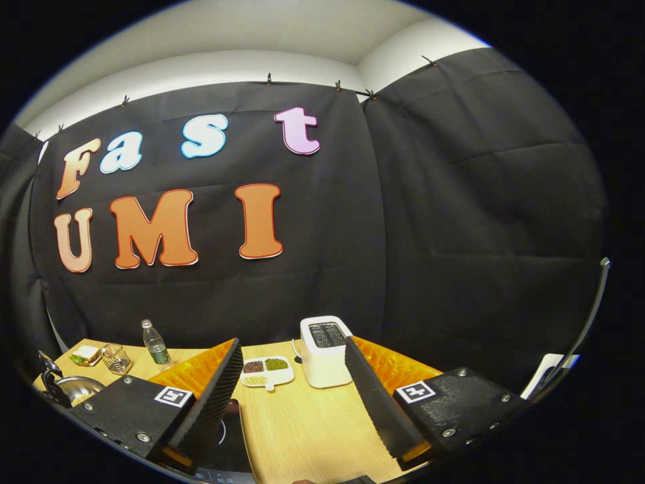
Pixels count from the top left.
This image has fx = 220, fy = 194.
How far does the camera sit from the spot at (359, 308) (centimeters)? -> 89 cm
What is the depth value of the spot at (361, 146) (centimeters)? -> 93 cm
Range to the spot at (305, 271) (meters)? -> 0.80 m
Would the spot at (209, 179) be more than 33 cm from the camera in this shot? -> yes
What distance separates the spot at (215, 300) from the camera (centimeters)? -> 66 cm
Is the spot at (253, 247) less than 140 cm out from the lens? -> yes
